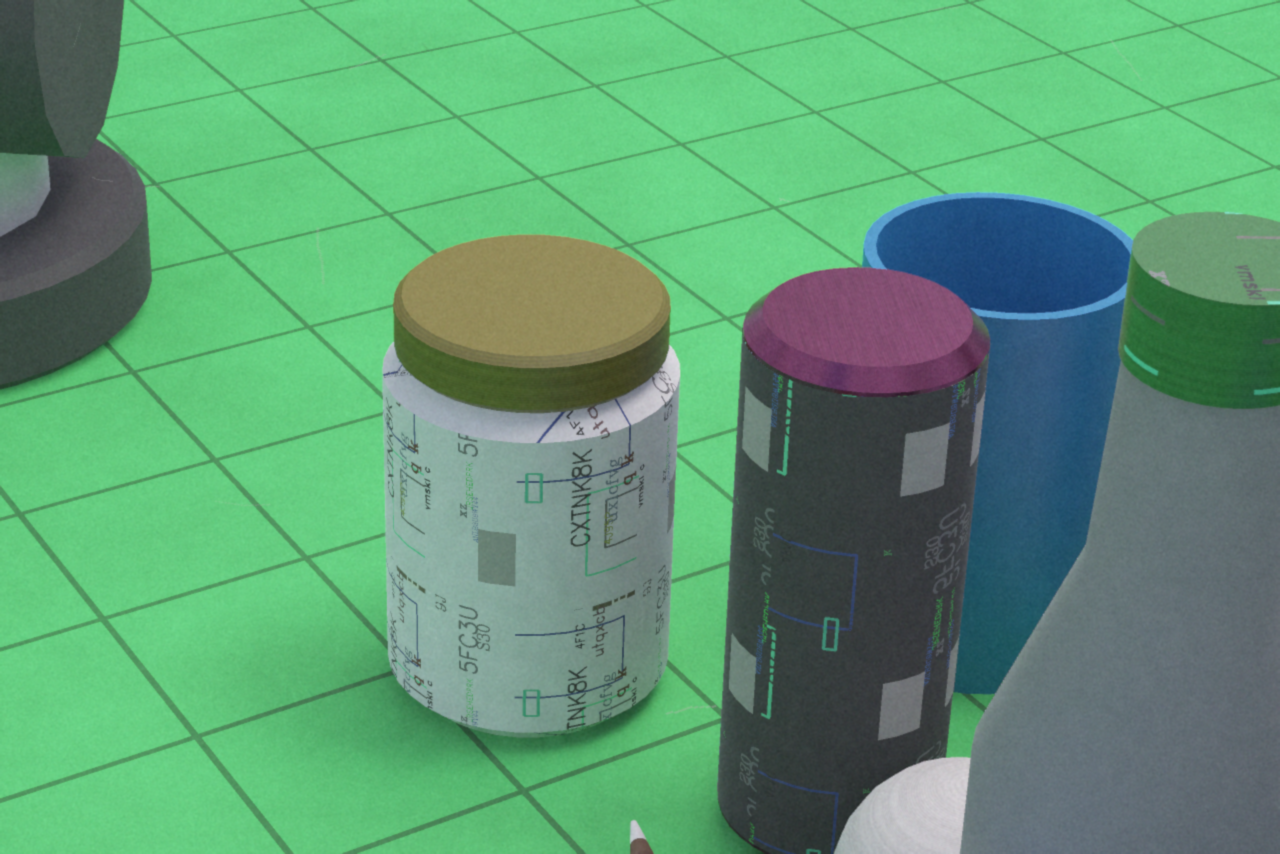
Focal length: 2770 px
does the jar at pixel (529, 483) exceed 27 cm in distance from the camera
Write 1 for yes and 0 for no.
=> 1
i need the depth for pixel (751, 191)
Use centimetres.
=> 95.3
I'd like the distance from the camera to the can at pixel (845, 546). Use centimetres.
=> 59.0
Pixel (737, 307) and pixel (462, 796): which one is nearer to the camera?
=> pixel (462, 796)
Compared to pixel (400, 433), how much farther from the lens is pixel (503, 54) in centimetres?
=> 40.0
